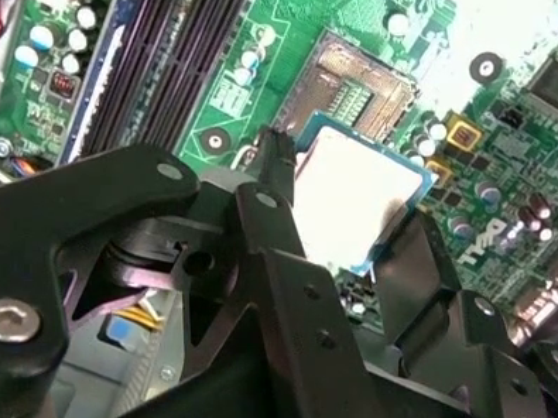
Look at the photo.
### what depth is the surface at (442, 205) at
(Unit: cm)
23.3

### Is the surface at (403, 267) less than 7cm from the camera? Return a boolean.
false

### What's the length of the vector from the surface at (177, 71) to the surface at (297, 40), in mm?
45

